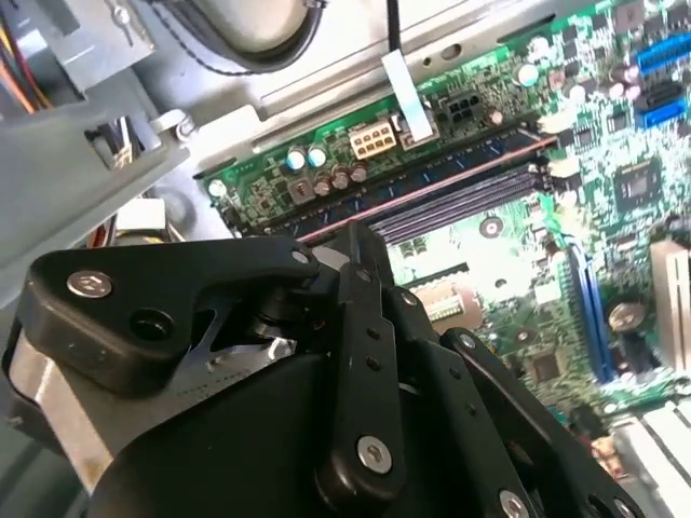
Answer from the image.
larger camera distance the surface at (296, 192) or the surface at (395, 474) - The surface at (296, 192)
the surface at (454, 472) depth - 2.7 inches
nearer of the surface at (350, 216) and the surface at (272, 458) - The surface at (272, 458)
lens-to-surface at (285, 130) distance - 8.0 inches
